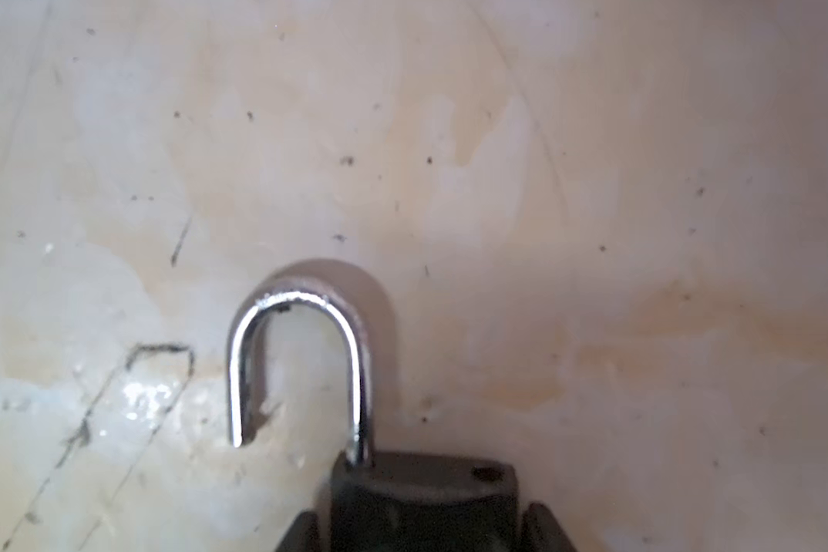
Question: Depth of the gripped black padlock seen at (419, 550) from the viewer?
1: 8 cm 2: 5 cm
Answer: 1

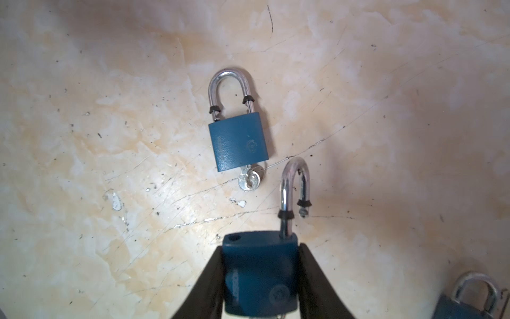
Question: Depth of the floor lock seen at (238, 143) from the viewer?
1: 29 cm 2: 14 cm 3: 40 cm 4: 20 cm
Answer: 2

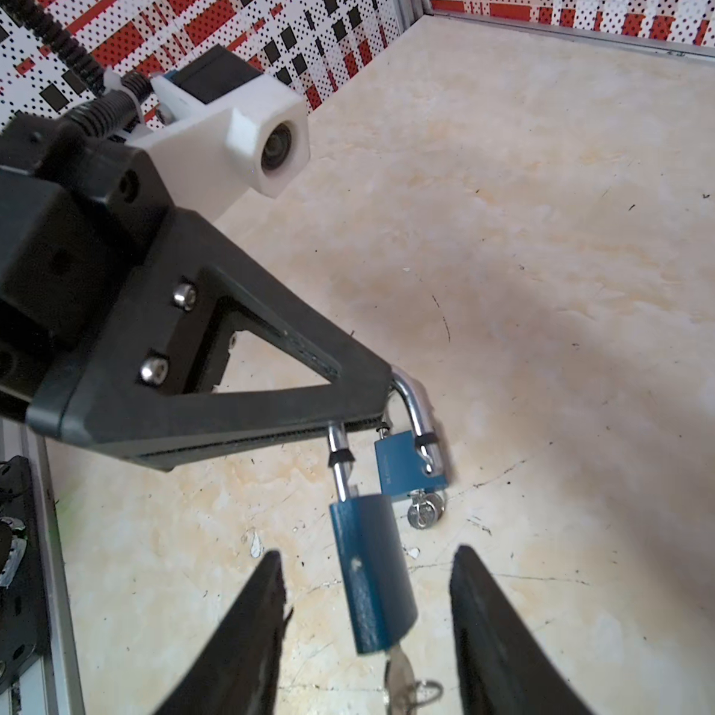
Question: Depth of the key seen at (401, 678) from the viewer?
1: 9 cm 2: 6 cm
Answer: 1

